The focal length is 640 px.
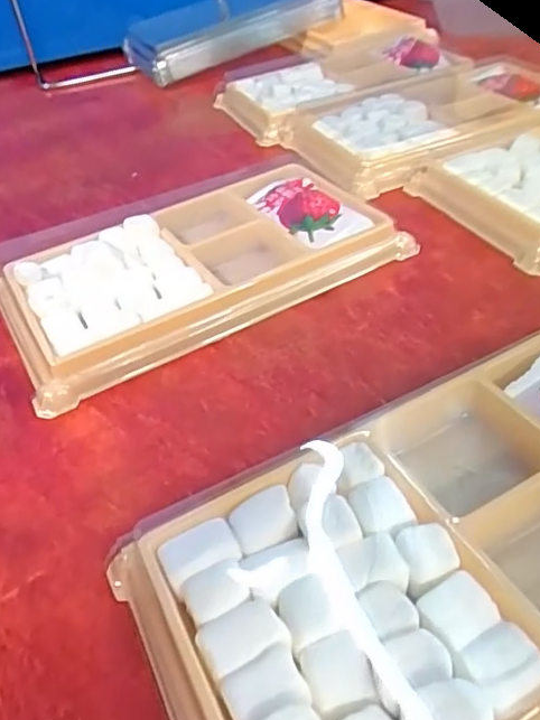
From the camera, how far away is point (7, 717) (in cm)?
12.8

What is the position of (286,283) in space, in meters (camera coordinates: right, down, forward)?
(0.005, -0.026, 0.211)

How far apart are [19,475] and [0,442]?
0.016 meters

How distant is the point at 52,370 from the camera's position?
18.6 cm

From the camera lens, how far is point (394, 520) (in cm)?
13.4

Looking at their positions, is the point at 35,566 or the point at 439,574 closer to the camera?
the point at 439,574

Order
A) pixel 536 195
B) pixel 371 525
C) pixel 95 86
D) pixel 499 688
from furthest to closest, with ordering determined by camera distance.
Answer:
pixel 95 86
pixel 536 195
pixel 371 525
pixel 499 688

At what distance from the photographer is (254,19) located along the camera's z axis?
0.416 meters

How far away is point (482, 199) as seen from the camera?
0.771 feet

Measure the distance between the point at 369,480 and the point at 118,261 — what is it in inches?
5.01

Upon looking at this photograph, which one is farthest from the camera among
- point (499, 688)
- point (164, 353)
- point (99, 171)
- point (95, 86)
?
point (95, 86)

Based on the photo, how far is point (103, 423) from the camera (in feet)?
0.603

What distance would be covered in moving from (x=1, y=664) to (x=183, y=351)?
0.311ft

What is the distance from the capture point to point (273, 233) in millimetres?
235

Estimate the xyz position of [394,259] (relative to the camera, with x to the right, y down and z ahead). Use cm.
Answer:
(4.5, -3.7, 22.6)

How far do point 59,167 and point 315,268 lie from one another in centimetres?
19.3

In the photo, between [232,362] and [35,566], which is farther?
[232,362]

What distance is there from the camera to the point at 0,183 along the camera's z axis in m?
0.326

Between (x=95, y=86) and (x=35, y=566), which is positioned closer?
(x=35, y=566)

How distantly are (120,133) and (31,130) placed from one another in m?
0.062

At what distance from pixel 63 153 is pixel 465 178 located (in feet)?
0.738

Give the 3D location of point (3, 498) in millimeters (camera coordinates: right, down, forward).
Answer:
(-68, 35, 167)

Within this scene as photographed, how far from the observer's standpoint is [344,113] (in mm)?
311
